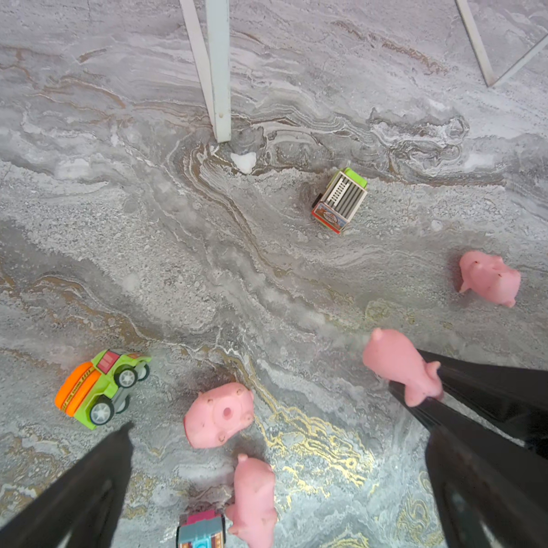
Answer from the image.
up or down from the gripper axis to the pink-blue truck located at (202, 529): down
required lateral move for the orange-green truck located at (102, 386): left
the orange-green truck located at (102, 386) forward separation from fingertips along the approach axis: 75 mm
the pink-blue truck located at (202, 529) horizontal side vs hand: left
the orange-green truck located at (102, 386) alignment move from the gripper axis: left: 108 mm and down: 57 mm
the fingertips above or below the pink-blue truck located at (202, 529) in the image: above
